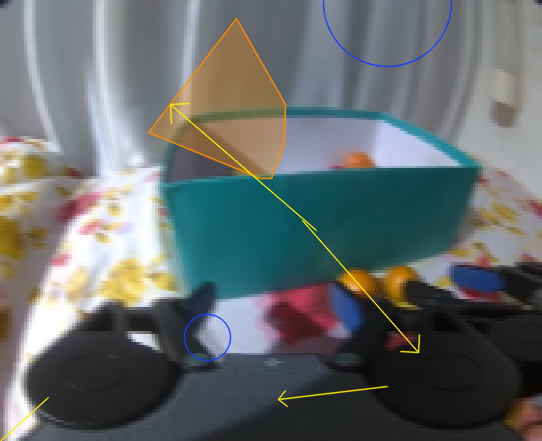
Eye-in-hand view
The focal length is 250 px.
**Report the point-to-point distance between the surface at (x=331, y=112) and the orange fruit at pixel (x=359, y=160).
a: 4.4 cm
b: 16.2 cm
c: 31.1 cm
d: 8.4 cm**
d: 8.4 cm

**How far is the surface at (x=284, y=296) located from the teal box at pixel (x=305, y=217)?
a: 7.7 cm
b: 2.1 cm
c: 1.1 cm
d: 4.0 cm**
a: 7.7 cm

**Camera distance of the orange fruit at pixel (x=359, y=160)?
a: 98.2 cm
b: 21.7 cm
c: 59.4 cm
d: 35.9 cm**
d: 35.9 cm

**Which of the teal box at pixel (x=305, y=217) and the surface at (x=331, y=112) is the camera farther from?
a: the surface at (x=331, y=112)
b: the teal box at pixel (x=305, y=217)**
a: the surface at (x=331, y=112)

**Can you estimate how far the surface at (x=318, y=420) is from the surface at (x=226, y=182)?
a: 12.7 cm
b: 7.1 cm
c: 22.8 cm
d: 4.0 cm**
a: 12.7 cm

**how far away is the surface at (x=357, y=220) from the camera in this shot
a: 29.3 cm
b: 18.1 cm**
b: 18.1 cm

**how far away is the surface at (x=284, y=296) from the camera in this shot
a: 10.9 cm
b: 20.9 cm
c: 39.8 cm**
b: 20.9 cm

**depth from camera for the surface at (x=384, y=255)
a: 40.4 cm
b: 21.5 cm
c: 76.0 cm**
b: 21.5 cm

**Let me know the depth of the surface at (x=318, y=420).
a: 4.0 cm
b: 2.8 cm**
a: 4.0 cm

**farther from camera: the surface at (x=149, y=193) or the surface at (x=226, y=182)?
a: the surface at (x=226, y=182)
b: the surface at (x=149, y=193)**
b: the surface at (x=149, y=193)

